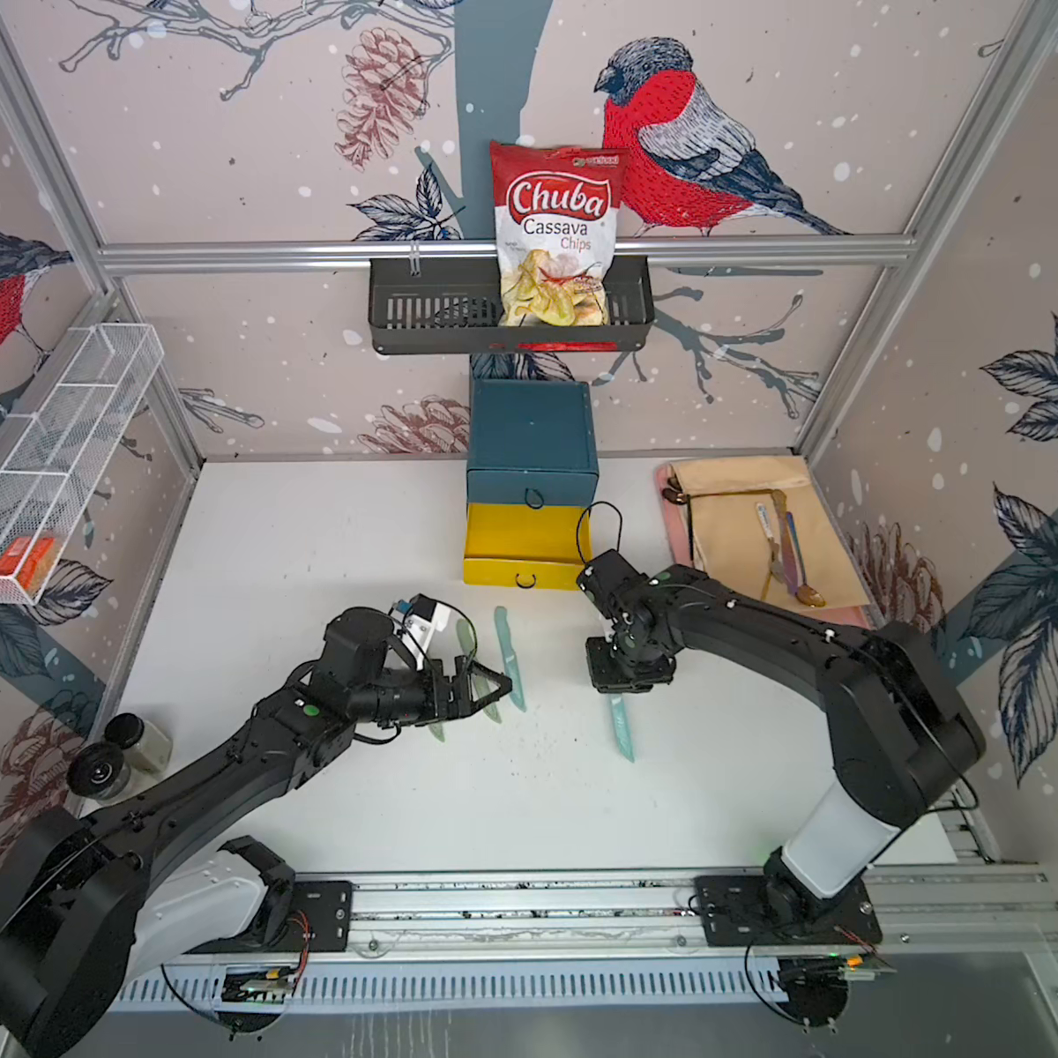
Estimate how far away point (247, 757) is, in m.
0.549
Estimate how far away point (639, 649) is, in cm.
73.7
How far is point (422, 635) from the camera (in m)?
0.756
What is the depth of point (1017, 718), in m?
0.810
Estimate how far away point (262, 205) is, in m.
0.920
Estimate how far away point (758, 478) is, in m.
1.174
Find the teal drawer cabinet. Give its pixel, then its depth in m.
(535, 442), 0.945 m
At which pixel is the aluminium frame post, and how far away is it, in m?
(76, 211), 0.879 m
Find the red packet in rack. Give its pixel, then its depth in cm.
(25, 559), 64.9 cm
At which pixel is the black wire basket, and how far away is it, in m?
(422, 304), 0.958 m
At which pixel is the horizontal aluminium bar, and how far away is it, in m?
(109, 246), 0.944 m
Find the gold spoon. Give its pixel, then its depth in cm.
(809, 595), 100.7 cm
